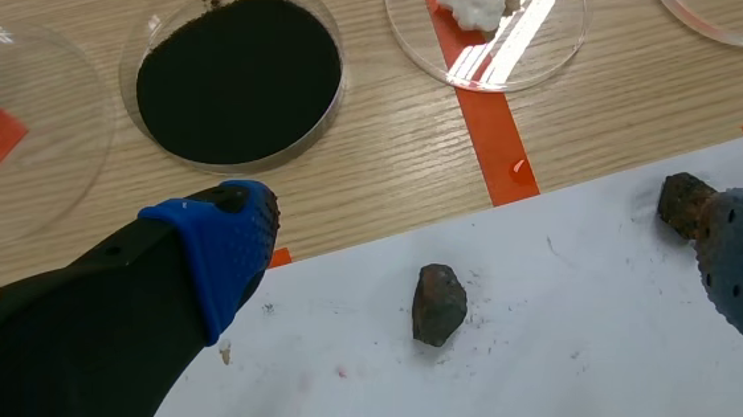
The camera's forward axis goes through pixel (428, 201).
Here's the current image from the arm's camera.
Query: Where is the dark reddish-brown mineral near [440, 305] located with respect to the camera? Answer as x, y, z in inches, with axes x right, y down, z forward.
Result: (0.2, 1.4, 7.1)
